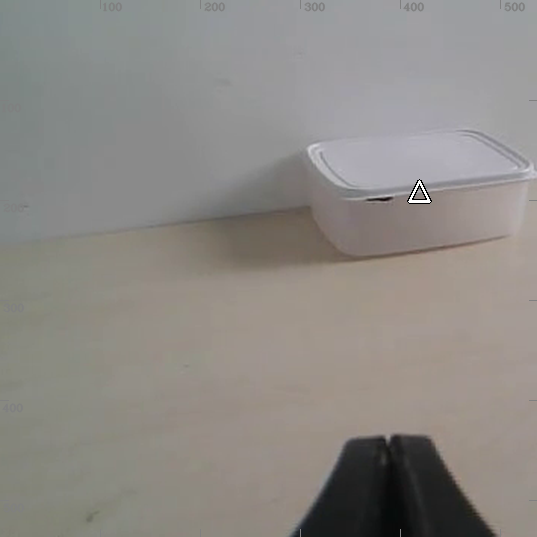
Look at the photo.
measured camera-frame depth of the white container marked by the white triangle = 60 cm.
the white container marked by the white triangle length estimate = 19 cm.
